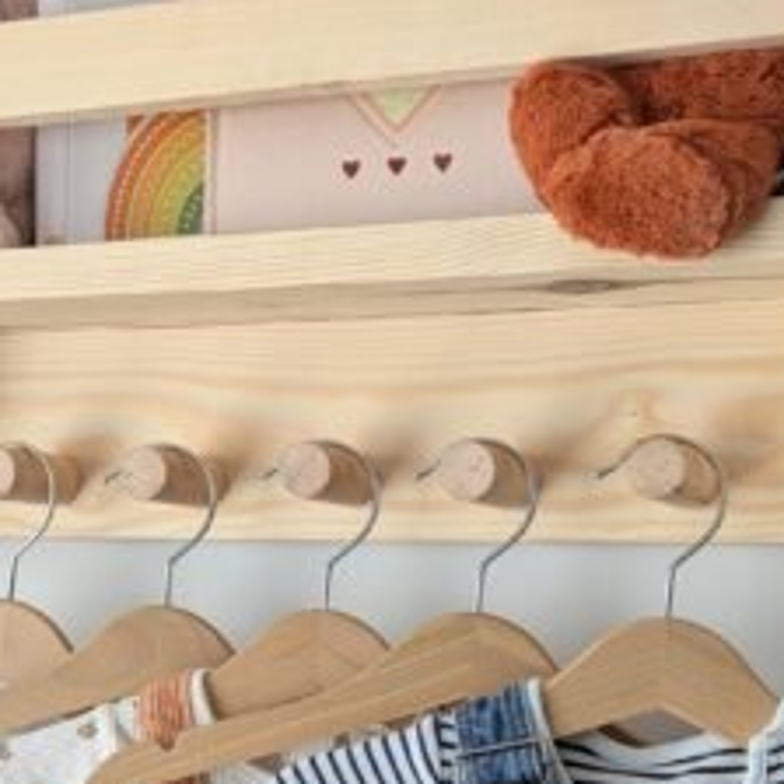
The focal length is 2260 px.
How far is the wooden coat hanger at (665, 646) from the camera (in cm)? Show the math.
Edges: (644, 441), (644, 741)
Actual span ~ 13.5 cm
Span in pixels = 741 - 441 = 300 px
Depth = focal length * actual span / span in pixels = 2260 * 13.5 / 300 = 101.7 cm
